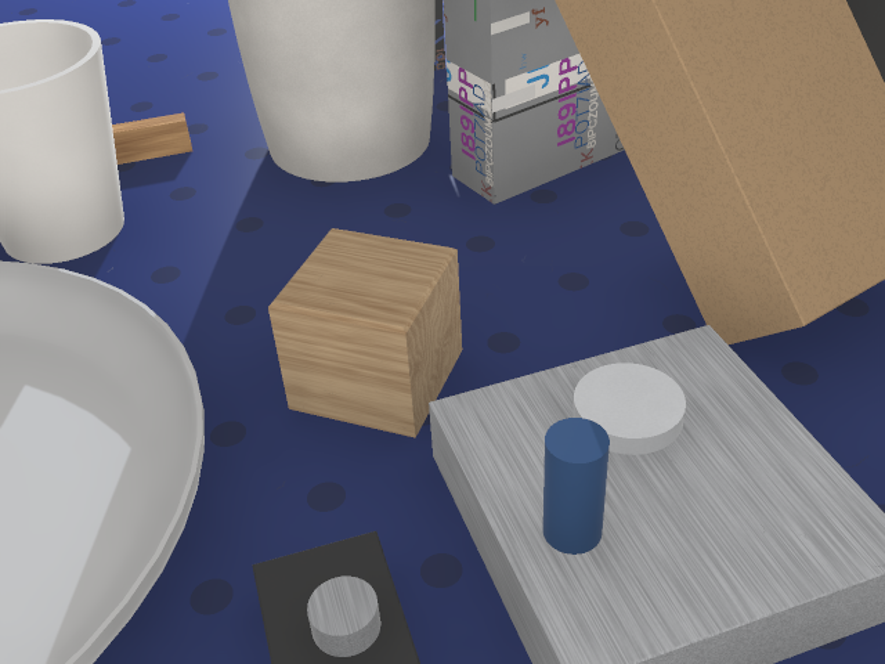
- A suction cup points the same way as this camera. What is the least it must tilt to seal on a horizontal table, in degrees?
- 51 deg.
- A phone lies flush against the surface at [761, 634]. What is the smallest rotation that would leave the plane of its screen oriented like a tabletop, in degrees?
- 90 deg.
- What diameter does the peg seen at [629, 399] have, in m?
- 0.031 metres.
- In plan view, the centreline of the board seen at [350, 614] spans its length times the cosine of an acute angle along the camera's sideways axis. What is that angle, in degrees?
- 73 deg.
